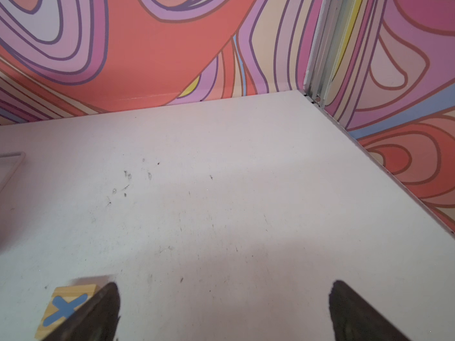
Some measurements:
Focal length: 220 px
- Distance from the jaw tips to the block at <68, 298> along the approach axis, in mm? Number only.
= 38
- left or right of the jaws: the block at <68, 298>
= left
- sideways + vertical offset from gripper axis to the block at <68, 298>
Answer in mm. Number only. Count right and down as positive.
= (-117, 60)
